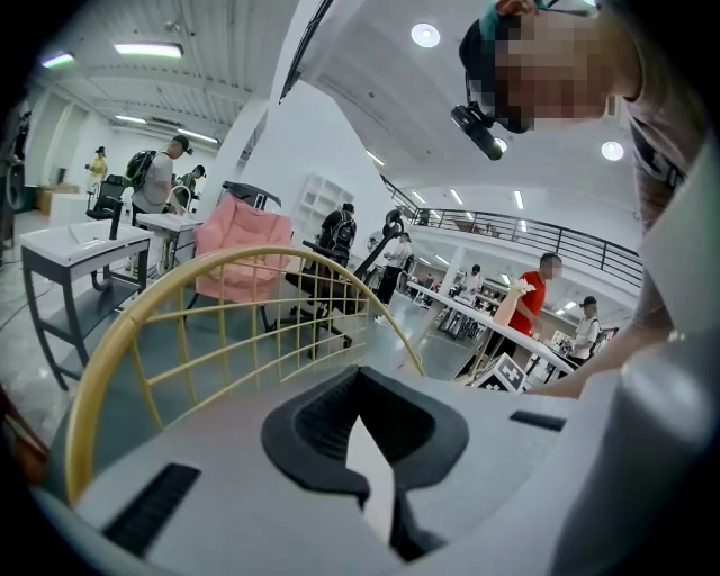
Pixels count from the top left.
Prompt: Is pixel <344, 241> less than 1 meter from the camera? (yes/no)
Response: No

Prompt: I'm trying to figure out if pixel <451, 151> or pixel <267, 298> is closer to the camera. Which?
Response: Pixel <267, 298>

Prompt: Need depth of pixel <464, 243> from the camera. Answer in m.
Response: 4.93 meters

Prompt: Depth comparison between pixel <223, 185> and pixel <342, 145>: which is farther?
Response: Pixel <342, 145>

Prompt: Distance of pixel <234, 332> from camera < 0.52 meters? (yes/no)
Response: No

